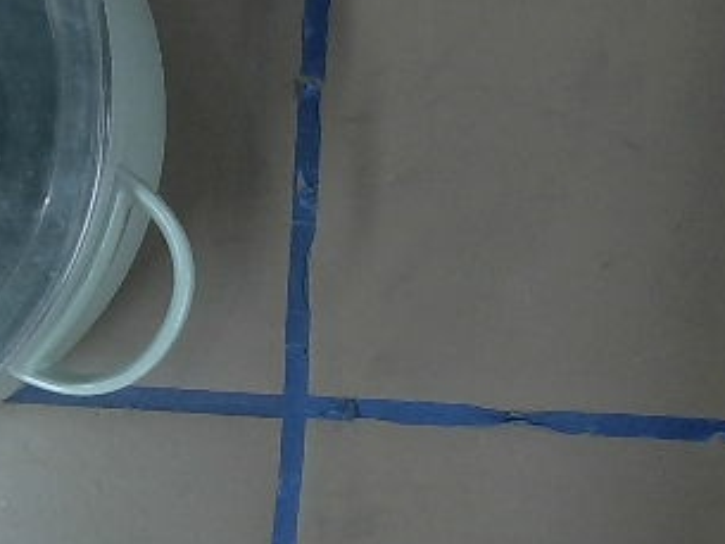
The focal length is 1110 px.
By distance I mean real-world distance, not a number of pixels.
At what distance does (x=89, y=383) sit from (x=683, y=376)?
0.253 metres

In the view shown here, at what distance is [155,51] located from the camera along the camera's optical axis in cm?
39.2

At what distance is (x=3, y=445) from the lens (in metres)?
0.449

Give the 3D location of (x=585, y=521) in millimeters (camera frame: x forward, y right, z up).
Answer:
(468, 93, -105)

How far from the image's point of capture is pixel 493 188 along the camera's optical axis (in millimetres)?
459

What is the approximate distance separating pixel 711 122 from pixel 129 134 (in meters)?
0.242

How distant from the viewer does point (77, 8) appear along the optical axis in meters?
0.320

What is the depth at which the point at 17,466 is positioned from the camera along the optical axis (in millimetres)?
450

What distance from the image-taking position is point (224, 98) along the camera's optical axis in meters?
0.449

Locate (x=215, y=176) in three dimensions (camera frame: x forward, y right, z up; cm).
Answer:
(45.0, -6.0, 3.9)

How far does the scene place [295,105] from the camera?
0.451m

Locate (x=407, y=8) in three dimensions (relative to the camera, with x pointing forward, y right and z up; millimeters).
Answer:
(453, 17, 103)

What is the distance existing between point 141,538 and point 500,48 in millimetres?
248

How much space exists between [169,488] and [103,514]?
0.031m

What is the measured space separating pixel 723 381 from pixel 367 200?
0.536 feet

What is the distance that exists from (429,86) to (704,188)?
0.117m

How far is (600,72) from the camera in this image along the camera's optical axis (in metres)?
0.459

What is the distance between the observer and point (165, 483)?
17.89 inches
